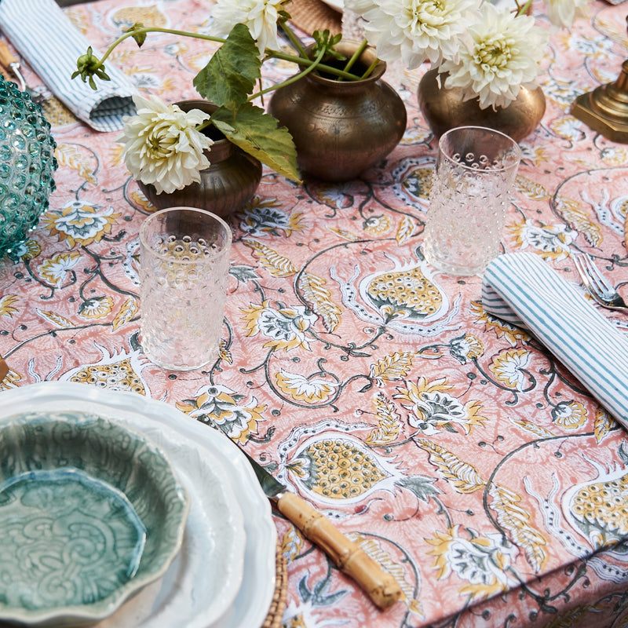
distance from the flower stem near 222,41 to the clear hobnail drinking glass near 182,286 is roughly 23.7 cm
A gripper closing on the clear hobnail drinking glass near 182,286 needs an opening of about 6.4 cm.
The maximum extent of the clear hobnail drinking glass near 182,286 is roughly 12.2 cm.
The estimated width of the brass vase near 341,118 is 11.9 cm.
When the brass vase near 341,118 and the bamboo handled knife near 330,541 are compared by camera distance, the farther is the brass vase.
